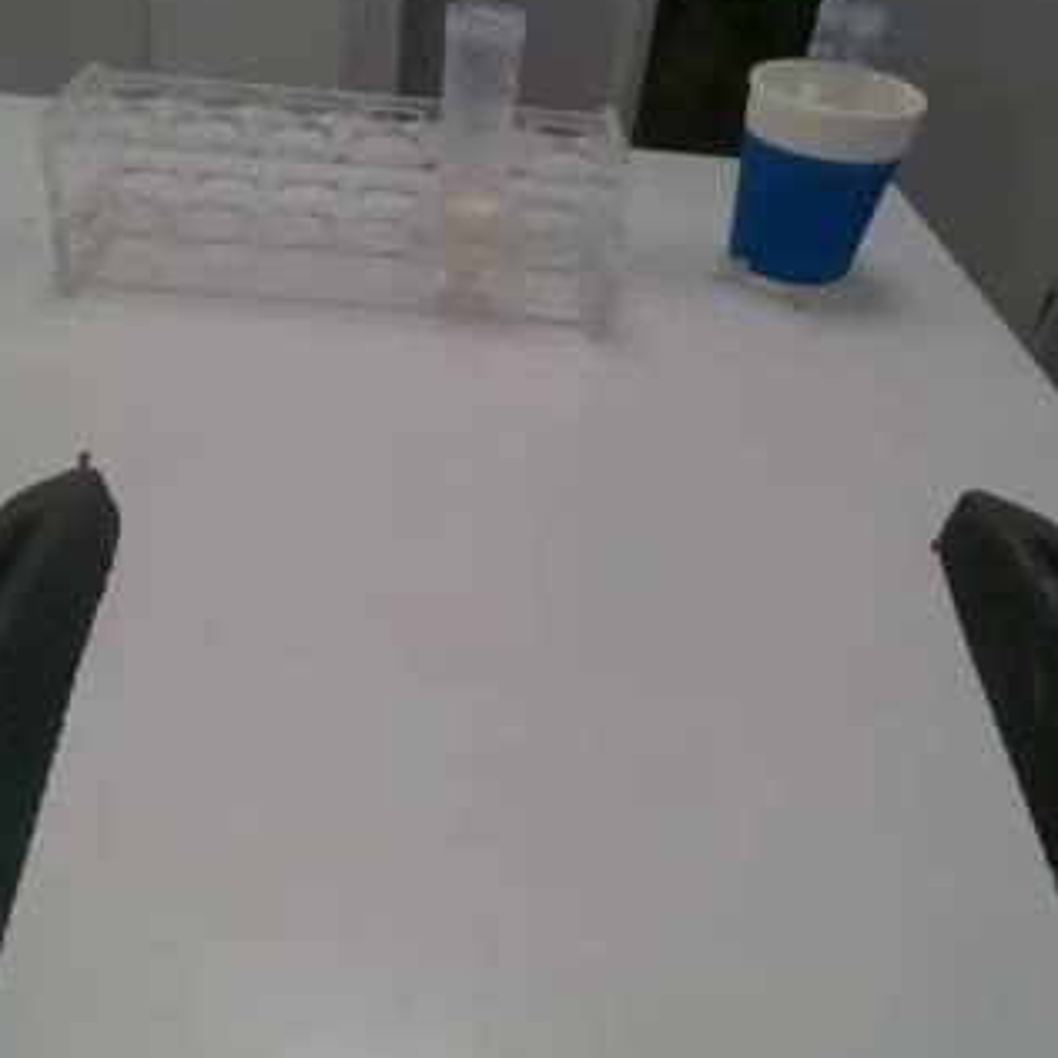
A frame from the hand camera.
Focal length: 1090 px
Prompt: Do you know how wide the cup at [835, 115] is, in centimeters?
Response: ~6.4 centimetres

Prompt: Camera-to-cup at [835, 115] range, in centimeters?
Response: ~45.4 centimetres

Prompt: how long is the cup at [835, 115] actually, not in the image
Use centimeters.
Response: ~9.6 centimetres

